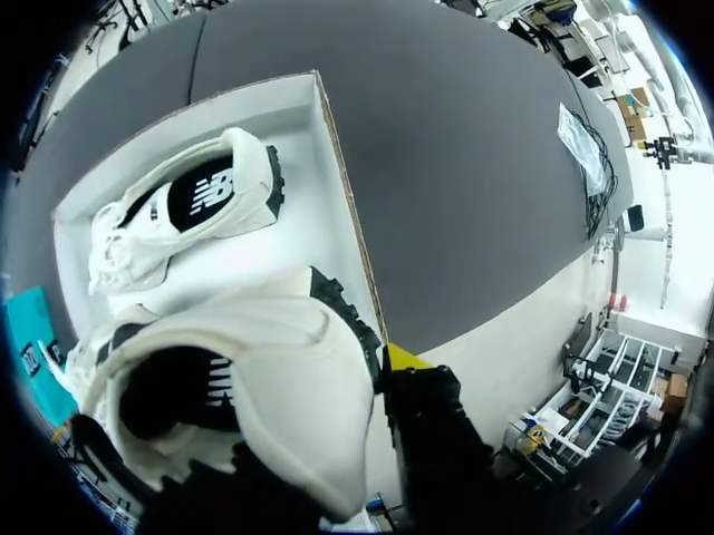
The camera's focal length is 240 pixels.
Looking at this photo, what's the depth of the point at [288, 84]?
14.9 centimetres
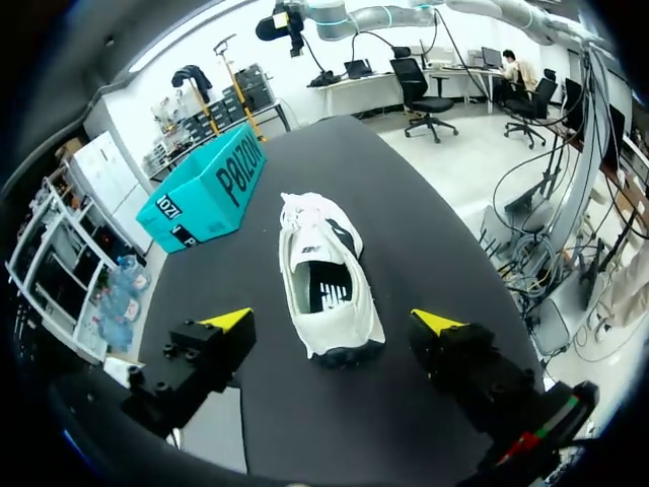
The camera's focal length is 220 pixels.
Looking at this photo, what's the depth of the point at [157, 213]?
39.0 centimetres
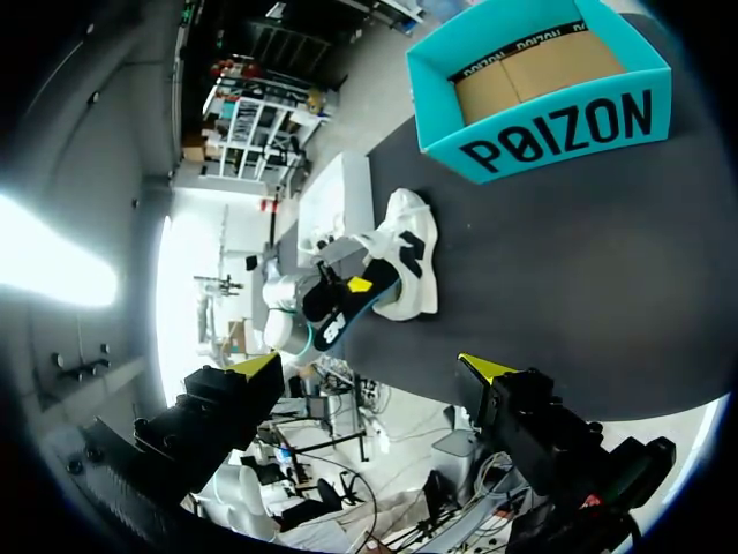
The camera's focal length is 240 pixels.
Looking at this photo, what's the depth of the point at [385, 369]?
61.2 centimetres
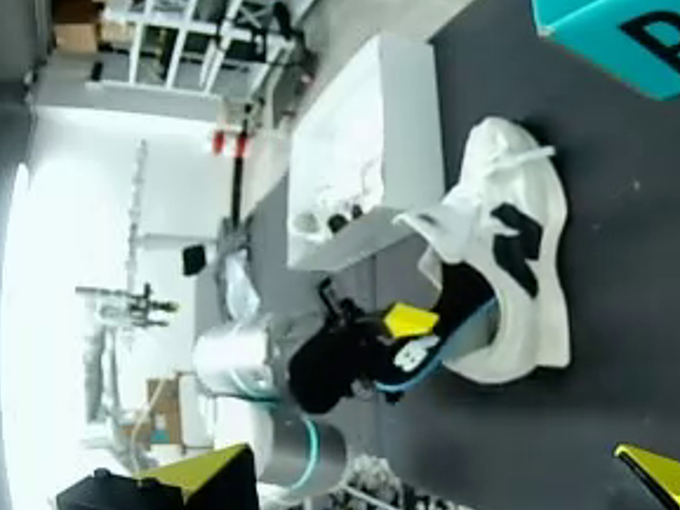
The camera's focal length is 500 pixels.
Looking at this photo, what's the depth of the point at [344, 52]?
317.8 centimetres
